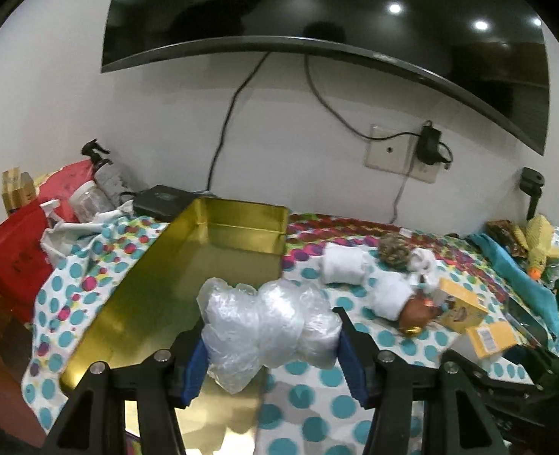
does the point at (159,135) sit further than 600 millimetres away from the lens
no
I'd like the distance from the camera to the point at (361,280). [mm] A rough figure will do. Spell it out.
two hundred eighty millimetres
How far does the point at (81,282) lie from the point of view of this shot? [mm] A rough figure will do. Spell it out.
two hundred forty-one millimetres
